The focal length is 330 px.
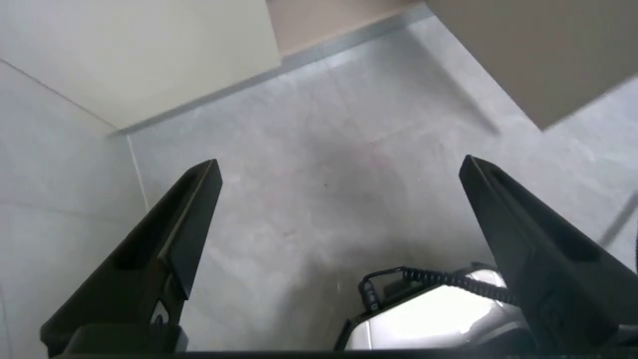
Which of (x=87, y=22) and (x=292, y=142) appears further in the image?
(x=292, y=142)

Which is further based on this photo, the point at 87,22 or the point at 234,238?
the point at 234,238

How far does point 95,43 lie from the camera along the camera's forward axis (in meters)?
0.50

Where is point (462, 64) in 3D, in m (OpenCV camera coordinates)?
(0.371, -0.304, 0.826)

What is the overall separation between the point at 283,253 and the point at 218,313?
0.620 feet

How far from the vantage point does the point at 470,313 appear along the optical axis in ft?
1.67

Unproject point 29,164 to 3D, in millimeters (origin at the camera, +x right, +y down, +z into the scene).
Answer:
(-442, -29, 495)

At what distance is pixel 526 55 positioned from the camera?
0.58 metres

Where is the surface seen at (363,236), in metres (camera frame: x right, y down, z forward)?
(0.104, 0.121, 0.735)

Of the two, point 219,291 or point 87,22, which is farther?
point 219,291

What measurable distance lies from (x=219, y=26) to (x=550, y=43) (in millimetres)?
560

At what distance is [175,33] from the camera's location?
54.1 cm

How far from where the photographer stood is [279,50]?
705 mm

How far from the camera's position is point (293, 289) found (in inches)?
28.11

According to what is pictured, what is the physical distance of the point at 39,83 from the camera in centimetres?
52.5

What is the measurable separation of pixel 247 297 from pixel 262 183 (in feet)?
0.84

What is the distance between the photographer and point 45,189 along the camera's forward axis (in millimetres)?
507

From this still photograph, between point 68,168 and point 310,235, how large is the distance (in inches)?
18.91

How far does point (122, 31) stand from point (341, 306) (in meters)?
0.65

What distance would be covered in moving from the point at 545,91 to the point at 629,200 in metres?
0.41

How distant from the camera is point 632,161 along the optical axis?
0.77 meters
